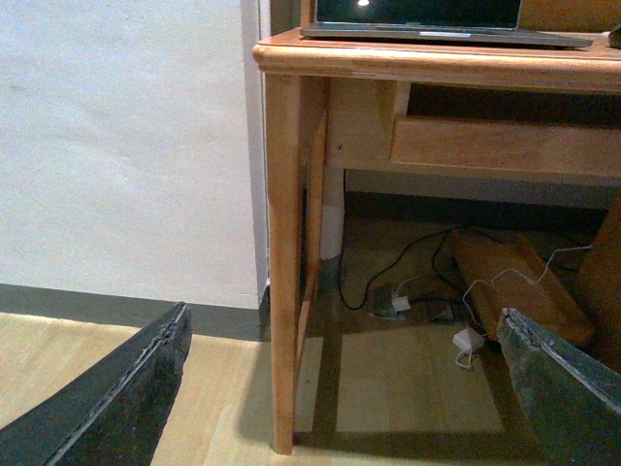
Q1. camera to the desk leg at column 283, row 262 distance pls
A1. approximately 52cm

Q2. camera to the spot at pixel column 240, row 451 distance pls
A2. approximately 76cm

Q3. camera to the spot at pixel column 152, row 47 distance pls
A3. approximately 67cm

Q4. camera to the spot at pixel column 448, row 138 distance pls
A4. approximately 38cm

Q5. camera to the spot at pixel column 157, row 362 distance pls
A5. approximately 8cm

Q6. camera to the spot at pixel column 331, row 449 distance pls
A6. approximately 77cm

